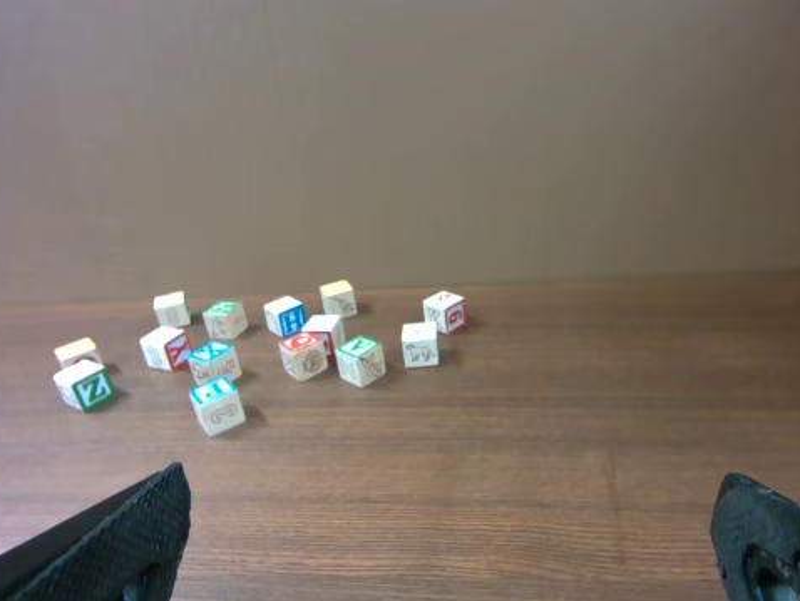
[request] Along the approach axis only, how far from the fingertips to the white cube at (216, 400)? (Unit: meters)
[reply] 0.268m
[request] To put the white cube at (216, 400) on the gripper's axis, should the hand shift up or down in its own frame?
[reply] Down
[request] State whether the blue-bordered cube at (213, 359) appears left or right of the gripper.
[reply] Left
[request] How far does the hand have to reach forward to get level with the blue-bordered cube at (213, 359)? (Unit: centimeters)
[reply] 32.8cm
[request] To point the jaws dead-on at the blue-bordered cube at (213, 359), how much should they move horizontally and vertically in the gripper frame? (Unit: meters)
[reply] Left 0.207m and down 0.167m
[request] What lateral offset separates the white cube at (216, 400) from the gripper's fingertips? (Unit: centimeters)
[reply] Left 18.0cm
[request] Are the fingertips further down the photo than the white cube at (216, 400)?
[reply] Yes
